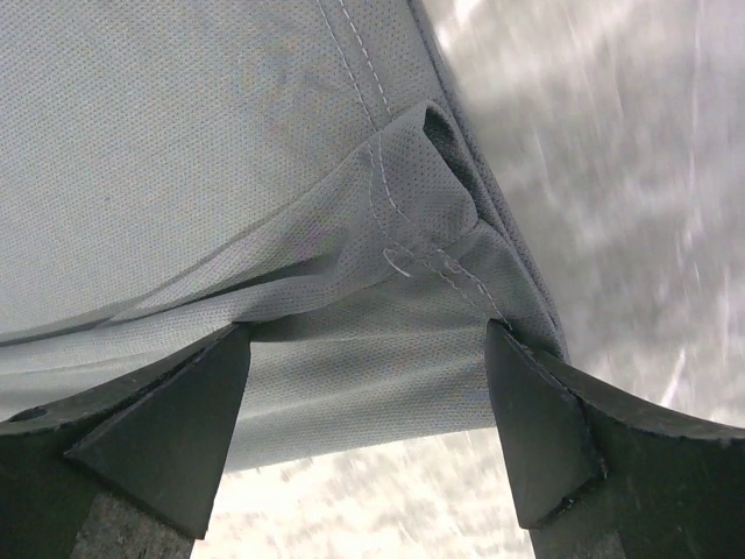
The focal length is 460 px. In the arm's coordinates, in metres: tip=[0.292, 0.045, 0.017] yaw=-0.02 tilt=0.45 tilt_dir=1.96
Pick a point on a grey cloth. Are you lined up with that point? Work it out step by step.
Grey cloth: at (264, 163)
Where the gripper would land: (366, 329)
Offset right in the image ≈ -0.031 m
Offset up in the image ≈ 0.053 m
Image right, in the arm's axes = (cos(yaw), sin(yaw)) = (cos(-0.02), sin(-0.02)) = (1.000, -0.020)
Image up, in the arm's axes = (-sin(yaw), cos(yaw)) = (0.020, 1.000)
Move = offset right · image right + offset up · image up = -0.031 · (1.000, -0.020) + 0.053 · (0.020, 1.000) = (-0.030, 0.054) m
New position = tip + move = (0.292, 0.045) + (-0.030, 0.054) = (0.262, 0.099) m
Length of the move = √((-0.030)² + 0.054²) = 0.062 m
Lined up (within 0.02 m)? 0.062 ≥ 0.02, so no
